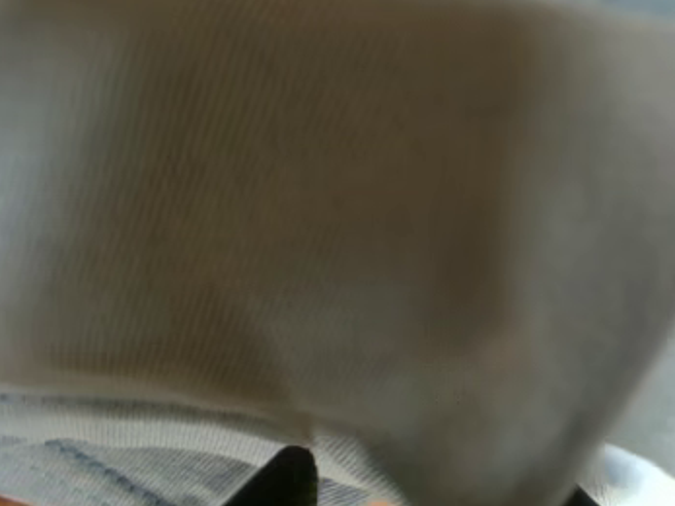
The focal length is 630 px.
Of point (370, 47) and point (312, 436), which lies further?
point (312, 436)

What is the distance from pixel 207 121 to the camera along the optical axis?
0.079m

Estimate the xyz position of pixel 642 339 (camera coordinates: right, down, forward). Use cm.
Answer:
(4.0, 1.1, 7.8)

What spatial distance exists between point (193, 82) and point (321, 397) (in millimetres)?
44

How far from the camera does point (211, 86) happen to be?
0.256 ft

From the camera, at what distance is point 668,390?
9.0 cm

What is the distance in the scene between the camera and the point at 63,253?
87 millimetres

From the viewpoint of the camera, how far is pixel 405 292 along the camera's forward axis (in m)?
0.082

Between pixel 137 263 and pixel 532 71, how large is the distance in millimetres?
56

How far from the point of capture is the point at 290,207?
82 mm

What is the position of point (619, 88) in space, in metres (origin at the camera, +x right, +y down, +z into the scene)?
(0.035, -0.020, 0.074)

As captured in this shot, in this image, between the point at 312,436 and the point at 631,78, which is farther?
the point at 312,436

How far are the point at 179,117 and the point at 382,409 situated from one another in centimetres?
4.6

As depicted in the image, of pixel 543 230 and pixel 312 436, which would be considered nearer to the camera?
pixel 543 230

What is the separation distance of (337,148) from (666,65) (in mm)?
42

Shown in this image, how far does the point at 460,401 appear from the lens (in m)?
0.082

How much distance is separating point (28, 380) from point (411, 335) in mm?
55

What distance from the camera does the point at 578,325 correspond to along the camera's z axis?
0.078 metres

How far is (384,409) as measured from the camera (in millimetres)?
86

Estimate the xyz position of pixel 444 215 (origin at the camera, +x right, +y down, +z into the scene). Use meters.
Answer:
(0.014, -0.005, 0.079)

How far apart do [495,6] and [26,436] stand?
0.098 m
